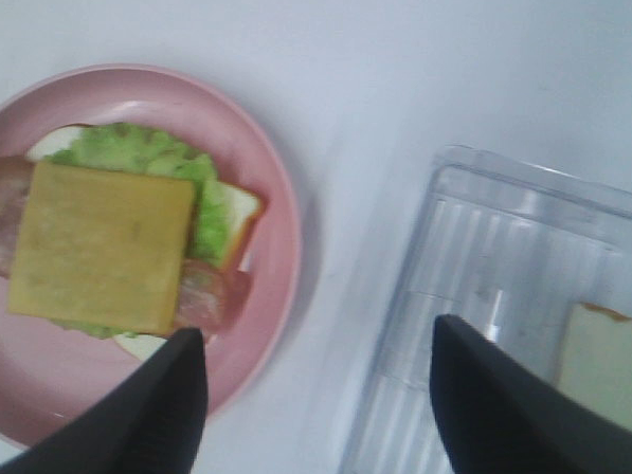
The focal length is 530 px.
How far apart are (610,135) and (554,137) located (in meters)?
0.03

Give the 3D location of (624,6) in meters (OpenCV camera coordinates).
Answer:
(0.184, -0.138, 0.317)

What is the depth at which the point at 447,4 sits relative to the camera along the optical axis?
0.32 meters

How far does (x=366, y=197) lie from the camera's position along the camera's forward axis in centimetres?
31.0

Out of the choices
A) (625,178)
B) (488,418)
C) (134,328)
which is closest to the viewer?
(488,418)

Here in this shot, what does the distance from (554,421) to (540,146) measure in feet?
0.87

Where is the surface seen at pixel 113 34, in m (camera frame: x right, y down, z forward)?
(-0.123, -0.123, 0.319)

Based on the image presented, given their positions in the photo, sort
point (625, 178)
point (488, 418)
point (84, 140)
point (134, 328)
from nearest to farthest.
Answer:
point (488, 418)
point (134, 328)
point (84, 140)
point (625, 178)

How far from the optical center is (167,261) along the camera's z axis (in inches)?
10.65

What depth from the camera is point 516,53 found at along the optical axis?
316mm

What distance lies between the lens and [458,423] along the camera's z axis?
0.342 ft

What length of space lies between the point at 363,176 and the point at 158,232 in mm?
121

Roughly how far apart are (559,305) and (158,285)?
22.1 centimetres

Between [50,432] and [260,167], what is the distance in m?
0.18

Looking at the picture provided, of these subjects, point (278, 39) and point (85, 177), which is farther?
point (278, 39)

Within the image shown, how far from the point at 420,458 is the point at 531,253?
0.13 metres

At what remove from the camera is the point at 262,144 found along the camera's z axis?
28.1 centimetres

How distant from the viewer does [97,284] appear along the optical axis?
27.2 centimetres

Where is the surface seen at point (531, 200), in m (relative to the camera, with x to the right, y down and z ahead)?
(0.113, -0.019, 0.280)

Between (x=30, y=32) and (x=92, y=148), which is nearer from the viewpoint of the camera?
(x=92, y=148)

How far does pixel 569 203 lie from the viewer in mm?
268

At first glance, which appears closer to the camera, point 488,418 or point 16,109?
point 488,418

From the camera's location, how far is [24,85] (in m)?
0.32
